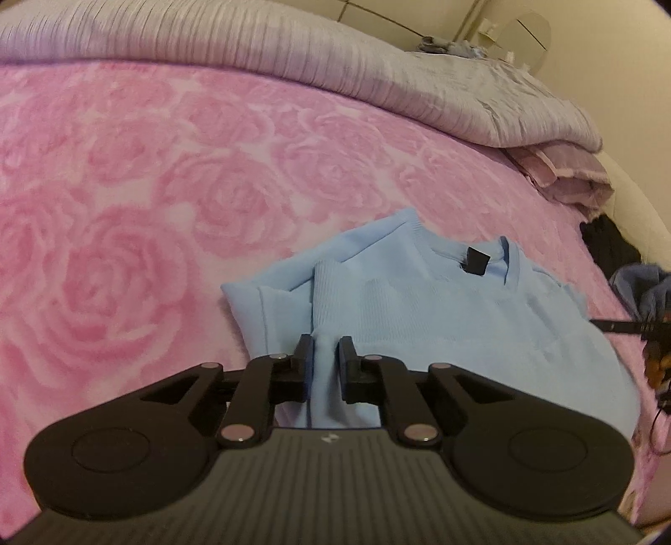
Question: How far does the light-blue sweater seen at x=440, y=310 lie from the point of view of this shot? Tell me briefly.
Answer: Depth: 22 centimeters.

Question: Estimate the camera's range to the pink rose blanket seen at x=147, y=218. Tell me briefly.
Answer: Around 19 centimeters.

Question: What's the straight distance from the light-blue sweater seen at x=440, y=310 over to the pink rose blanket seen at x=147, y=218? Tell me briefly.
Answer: roughly 22 centimeters

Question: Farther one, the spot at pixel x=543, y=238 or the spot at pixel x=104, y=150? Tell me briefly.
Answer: the spot at pixel x=543, y=238

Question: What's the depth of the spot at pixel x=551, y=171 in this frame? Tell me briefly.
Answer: About 68 centimeters.

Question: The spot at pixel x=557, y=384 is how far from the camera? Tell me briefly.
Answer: Close to 22 centimeters.

